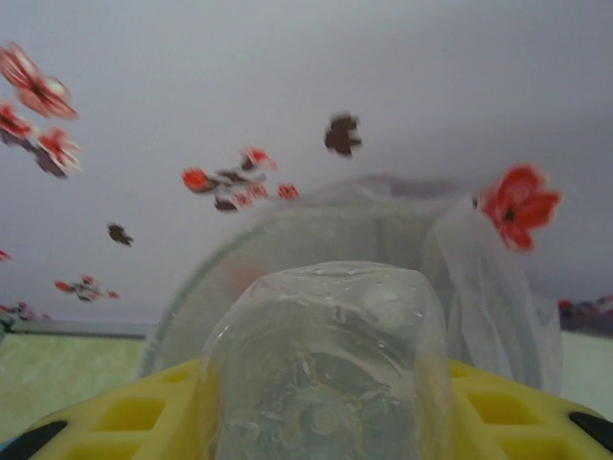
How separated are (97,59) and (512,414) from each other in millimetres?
358

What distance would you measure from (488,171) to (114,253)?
47.7 cm

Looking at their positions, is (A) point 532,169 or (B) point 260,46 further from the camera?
(A) point 532,169

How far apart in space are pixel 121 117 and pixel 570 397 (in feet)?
1.626

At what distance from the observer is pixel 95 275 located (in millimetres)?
574

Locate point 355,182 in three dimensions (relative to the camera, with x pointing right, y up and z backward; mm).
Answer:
(44, 45, -353)

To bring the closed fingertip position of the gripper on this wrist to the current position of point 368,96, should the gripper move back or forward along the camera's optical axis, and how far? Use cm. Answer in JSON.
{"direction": "forward", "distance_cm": 19.4}

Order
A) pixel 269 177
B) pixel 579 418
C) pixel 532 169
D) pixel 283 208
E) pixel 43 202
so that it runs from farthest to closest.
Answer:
pixel 43 202, pixel 283 208, pixel 269 177, pixel 532 169, pixel 579 418

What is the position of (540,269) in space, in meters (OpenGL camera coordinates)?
(0.250, -0.042, -0.400)

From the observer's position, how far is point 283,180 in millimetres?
366

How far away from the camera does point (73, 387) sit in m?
0.606

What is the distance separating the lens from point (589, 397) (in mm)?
346

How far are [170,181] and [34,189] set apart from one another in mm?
188

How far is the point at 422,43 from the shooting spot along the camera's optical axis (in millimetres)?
252

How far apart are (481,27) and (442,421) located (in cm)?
25.6

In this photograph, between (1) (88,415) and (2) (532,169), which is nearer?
(1) (88,415)

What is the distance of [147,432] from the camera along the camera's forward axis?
6.0cm

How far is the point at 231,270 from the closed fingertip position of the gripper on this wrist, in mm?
246

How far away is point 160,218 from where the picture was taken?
44.3 centimetres

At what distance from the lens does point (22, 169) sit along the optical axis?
16.39 inches

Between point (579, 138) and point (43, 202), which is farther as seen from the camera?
point (43, 202)

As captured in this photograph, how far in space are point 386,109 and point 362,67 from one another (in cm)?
3.9

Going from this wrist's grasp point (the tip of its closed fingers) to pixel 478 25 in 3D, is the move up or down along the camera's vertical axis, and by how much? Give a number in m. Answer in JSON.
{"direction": "up", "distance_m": 0.169}

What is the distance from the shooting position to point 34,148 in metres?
0.389

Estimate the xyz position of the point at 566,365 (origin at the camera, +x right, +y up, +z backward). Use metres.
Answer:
(0.256, -0.134, -0.367)

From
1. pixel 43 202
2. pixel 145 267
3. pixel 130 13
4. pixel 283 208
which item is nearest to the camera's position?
pixel 130 13

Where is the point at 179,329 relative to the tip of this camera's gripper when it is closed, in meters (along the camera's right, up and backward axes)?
(-0.105, -0.042, -0.204)
